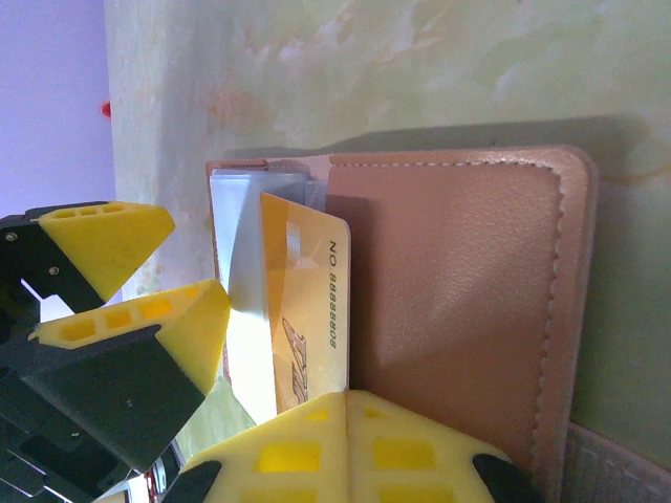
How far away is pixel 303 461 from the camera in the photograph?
71 millimetres

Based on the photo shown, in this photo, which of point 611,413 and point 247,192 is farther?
point 247,192

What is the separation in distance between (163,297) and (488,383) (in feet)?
0.39

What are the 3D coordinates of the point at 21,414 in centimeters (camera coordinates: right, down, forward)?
(-9.2, 4.7, 11.7)

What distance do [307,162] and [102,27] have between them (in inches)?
26.33

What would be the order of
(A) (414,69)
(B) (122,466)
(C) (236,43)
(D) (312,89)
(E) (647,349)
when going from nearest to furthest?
(E) (647,349)
(A) (414,69)
(D) (312,89)
(B) (122,466)
(C) (236,43)

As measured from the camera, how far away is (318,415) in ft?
0.26

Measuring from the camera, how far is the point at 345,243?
0.09 metres

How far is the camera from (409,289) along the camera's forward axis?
0.277ft

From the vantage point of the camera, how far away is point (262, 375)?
145 millimetres

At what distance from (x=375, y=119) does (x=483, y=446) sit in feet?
0.24

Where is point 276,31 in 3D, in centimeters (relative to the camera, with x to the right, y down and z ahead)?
(-2.1, -7.4, 13.7)

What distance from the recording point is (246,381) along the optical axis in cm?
16.2

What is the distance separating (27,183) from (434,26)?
2.259 feet

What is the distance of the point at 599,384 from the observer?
6.0 cm

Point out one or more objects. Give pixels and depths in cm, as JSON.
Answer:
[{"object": "card", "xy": [305, 304], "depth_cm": 10.8}]

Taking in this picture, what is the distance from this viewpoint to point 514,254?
0.211 feet

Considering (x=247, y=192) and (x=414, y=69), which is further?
(x=247, y=192)
